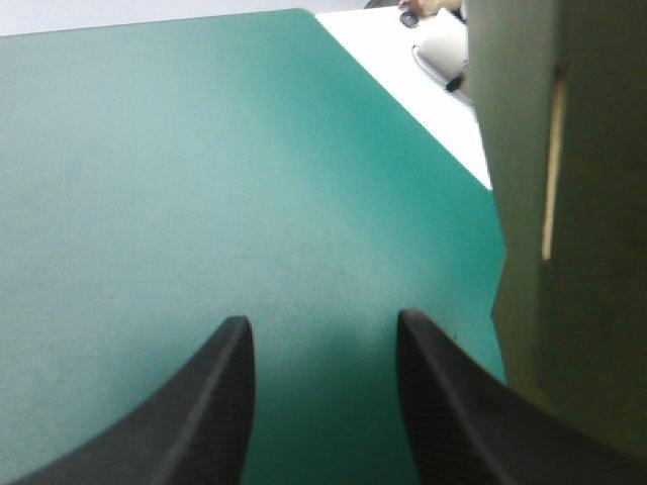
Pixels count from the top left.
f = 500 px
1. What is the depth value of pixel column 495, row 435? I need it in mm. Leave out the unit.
68
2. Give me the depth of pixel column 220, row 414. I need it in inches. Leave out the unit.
3.5
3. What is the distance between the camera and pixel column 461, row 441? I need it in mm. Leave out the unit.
72
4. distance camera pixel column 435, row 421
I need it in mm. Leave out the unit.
88
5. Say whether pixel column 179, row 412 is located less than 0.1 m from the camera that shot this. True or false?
True.
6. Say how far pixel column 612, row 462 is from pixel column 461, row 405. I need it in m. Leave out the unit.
0.021
